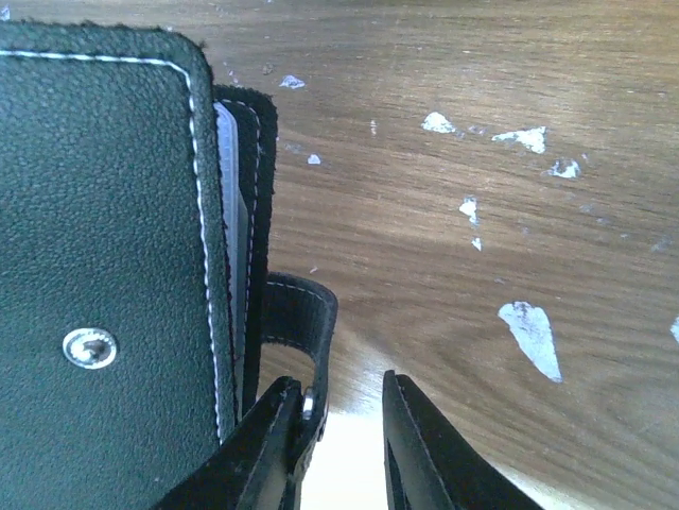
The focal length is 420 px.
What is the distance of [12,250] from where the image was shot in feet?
0.214

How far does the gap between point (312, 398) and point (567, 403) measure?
6.6 cm

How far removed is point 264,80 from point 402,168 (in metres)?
0.056

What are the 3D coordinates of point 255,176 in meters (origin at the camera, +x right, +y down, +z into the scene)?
(-0.018, -0.016, 0.086)

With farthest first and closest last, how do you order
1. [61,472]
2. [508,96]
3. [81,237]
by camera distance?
[508,96]
[61,472]
[81,237]

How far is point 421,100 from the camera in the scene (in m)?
0.118

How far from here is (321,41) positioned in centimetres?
12.9

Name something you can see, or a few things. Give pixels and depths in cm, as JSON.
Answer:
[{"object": "card holder", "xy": [96, 244], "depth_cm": 6.7}]

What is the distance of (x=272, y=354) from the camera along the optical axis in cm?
13.5

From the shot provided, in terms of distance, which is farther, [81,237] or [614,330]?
[614,330]

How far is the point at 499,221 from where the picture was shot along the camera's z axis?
11.1cm

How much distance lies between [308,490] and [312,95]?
4.91 inches

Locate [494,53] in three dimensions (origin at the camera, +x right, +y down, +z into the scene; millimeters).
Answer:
(42, -55, 111)

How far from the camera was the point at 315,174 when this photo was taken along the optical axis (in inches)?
5.11

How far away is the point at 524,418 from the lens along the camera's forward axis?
4.29 inches

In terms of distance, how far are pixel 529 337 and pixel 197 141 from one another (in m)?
0.093

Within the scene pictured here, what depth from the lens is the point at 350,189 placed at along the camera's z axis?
0.126 metres
